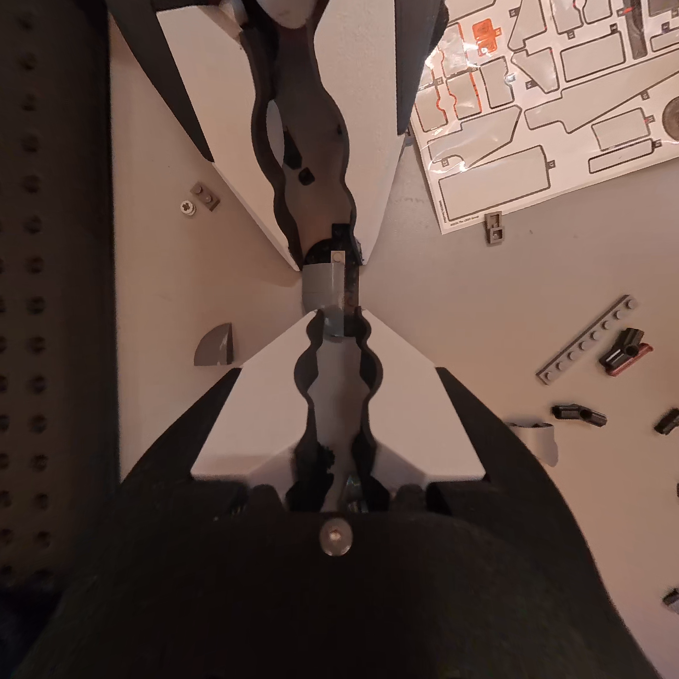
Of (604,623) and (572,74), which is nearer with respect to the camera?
(604,623)

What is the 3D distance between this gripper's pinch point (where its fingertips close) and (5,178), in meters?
0.196

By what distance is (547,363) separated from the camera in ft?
0.526

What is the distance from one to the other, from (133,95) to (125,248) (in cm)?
9.1

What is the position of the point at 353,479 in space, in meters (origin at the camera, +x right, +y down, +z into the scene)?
(0.008, 0.081, 0.165)

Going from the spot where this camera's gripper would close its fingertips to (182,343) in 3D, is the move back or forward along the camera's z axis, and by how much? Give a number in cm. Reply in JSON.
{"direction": "forward", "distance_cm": 2.1}

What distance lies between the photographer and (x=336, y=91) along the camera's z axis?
0.315 ft

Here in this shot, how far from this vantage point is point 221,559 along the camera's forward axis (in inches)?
1.83

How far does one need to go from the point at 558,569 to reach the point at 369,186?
0.127 m

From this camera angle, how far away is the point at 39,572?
15.9 centimetres

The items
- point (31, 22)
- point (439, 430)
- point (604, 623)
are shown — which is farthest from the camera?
point (31, 22)

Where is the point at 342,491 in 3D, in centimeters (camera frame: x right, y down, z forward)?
(0.2, 9.0, 16.9)

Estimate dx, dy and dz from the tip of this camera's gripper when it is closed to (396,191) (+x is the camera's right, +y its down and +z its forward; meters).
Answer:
(0.032, -0.070, 0.011)

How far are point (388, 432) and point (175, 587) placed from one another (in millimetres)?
50

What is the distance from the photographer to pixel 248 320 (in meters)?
0.171

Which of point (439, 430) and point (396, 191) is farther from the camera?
point (396, 191)

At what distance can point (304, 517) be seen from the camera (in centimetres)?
5.2

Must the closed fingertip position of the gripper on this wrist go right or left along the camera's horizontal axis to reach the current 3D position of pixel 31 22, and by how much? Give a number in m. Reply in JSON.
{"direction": "left", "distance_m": 0.165}

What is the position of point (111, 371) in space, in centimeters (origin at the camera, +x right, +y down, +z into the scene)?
(-13.8, 1.9, 17.2)

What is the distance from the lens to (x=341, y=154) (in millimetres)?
164

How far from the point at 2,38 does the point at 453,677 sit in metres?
0.306

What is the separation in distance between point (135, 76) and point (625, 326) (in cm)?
31.7

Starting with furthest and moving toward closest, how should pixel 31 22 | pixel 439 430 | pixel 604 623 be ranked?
pixel 31 22 → pixel 439 430 → pixel 604 623

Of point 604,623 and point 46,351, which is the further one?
point 46,351

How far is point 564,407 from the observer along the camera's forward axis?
0.154 metres

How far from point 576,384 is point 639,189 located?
0.111 meters

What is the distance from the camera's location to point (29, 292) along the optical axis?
15.6cm
